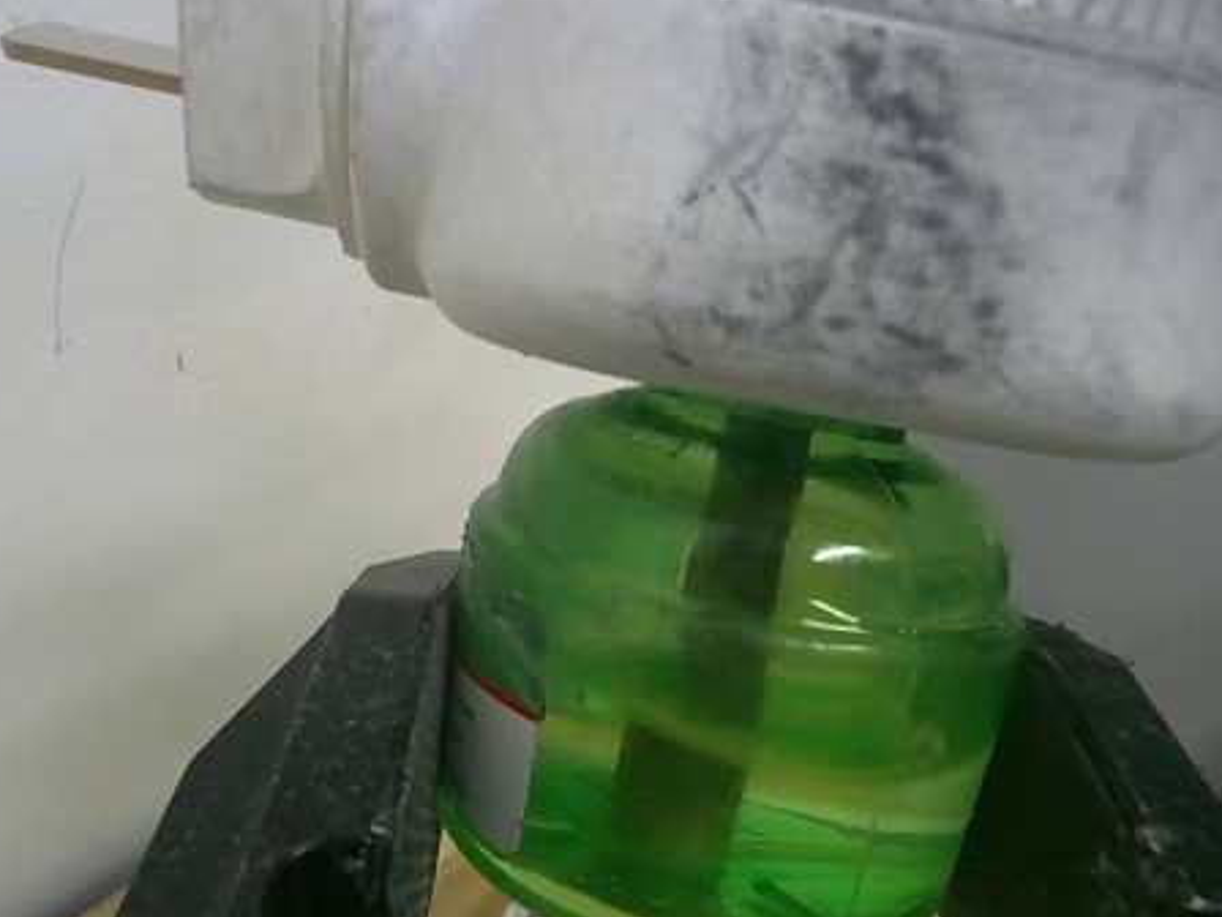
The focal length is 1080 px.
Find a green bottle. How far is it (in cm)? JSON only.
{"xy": [735, 620], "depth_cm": 6.9}
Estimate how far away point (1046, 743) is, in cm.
7.5
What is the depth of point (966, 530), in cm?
7.5
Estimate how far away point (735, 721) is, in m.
0.071
